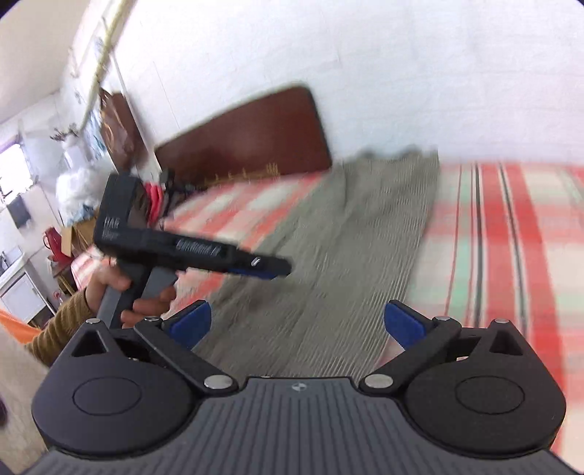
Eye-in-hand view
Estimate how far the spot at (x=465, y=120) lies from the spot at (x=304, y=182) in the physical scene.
around 0.385 m
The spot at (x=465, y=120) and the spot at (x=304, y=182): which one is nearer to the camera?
the spot at (x=465, y=120)
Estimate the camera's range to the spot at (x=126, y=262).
around 0.213 m
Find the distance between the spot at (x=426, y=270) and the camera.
around 0.274 m
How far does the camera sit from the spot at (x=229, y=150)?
around 0.780 m
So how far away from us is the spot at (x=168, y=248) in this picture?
around 0.196 m
